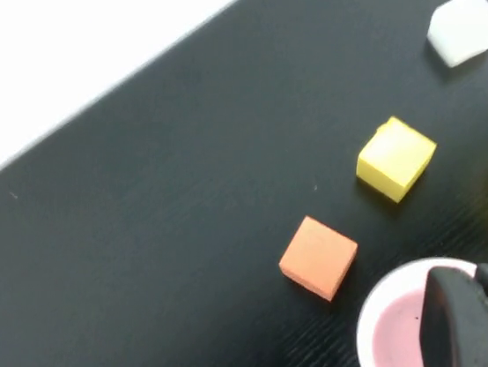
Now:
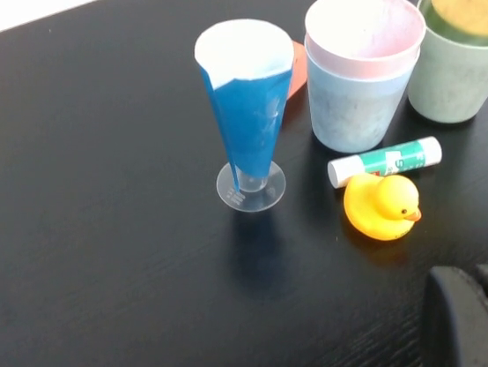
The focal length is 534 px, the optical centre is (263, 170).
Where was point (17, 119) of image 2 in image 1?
[8, 329]
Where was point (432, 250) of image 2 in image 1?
out of view
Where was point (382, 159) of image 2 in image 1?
out of view
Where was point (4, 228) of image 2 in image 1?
out of view
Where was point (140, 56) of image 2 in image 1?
[136, 198]
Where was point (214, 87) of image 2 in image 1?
out of view
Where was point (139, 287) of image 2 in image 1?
out of view
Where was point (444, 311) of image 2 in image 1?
on the gripper
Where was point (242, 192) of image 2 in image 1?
out of view
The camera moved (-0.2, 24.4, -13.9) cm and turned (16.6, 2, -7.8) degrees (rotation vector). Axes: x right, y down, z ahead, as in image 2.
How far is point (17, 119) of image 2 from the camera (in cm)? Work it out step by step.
Match in image 1: (8, 329)
Lens distortion: small
Without the rotation = (8, 329) rotated by (-16.6, -2, 7.8) degrees = (-86, 478)
Shift in y = 478 − 119 = 359 px
Pixels from centre = 478 − 170 = 308 px
Depth = (focal length × move down − pixels from centre × move ahead) / shift = (534 × 24.4 − 308 × (-13.9)) / 359 = (13029.6 − (-4281.2)) / 359 = 17310.8 / 359 = 48.2 cm
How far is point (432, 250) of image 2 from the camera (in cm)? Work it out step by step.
Match in image 1: out of view, so can't triangulate
Depth by eye ≈ 37.9 cm
